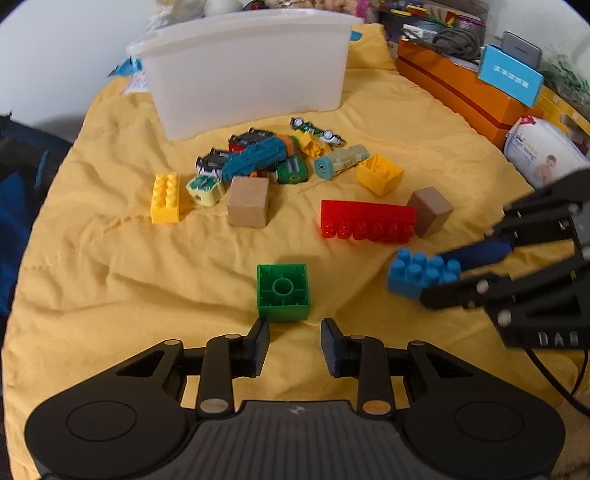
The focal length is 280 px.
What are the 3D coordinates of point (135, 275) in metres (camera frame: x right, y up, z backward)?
(-0.118, -0.010, -0.181)

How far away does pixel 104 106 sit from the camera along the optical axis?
0.331m

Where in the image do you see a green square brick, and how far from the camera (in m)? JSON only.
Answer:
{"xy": [283, 291], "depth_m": 0.154}

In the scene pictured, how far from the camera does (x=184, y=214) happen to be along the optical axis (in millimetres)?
219

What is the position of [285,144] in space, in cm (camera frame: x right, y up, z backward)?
(-0.7, 10.0, -22.0)

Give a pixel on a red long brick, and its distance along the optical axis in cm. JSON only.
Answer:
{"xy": [366, 221], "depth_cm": 19.8}

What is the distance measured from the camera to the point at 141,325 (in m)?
0.157

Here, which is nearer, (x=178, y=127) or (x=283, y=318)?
(x=283, y=318)

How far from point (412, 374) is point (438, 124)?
1.193ft

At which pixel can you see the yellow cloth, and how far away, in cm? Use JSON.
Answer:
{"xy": [110, 295], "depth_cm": 16.8}

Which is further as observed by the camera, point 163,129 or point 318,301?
point 163,129

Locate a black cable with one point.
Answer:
(551, 378)

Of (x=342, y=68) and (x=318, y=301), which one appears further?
(x=342, y=68)

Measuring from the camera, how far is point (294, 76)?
10.65 inches

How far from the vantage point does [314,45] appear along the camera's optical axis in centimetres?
24.0

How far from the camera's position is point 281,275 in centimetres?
15.3

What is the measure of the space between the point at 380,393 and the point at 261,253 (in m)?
0.146

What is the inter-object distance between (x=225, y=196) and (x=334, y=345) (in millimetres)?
173

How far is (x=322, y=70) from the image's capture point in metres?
0.273

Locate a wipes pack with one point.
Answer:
[542, 155]

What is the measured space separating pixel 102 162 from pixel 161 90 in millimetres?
109

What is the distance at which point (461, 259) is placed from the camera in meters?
0.166

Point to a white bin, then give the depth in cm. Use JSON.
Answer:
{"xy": [243, 74], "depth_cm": 24.8}
